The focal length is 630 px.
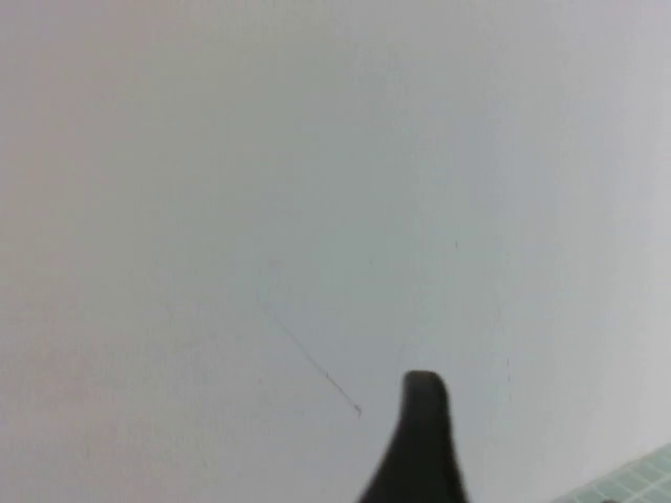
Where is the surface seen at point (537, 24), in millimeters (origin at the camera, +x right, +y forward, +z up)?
(179, 554, 205)

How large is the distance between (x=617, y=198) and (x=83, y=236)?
1.826 ft

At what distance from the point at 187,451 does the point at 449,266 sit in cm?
27.1

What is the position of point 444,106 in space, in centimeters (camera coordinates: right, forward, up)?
(9.2, 51.5, 12.5)

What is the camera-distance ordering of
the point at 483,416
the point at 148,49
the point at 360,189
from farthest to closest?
1. the point at 483,416
2. the point at 360,189
3. the point at 148,49

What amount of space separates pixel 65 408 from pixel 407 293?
282mm

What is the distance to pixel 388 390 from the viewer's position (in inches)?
21.96

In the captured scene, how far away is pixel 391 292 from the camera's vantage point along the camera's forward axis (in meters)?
0.535

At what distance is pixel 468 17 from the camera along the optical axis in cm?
50.7

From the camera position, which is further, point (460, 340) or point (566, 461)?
point (566, 461)

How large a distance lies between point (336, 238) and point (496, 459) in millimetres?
334

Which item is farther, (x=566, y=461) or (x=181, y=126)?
(x=566, y=461)

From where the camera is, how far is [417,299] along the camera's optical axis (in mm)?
554

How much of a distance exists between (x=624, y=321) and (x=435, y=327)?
31.4cm

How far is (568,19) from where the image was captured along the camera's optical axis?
0.576 m

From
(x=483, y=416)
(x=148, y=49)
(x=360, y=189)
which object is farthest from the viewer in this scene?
(x=483, y=416)

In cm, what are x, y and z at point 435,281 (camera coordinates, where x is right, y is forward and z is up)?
(9.3, 56.2, -1.9)

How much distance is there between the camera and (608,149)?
2.170 feet

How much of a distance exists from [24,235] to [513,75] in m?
0.409

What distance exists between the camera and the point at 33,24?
343 mm

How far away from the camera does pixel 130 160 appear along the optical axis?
15.38 inches

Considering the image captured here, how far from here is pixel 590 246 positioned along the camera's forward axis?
2.249ft

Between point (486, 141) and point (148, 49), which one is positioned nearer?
point (148, 49)
